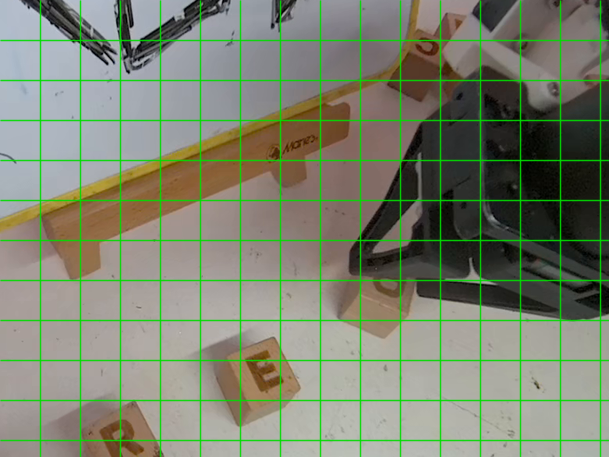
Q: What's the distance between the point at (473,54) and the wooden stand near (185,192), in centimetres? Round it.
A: Approx. 15 cm
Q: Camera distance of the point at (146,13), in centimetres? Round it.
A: Approx. 25 cm
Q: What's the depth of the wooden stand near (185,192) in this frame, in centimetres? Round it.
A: Approx. 28 cm
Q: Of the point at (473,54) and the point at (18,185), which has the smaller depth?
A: The point at (18,185)
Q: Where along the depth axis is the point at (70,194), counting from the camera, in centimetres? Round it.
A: Approx. 26 cm
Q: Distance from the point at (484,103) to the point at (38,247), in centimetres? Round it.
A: Approx. 24 cm
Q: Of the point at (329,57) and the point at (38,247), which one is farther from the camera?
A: The point at (329,57)
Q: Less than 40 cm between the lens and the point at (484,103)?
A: Yes
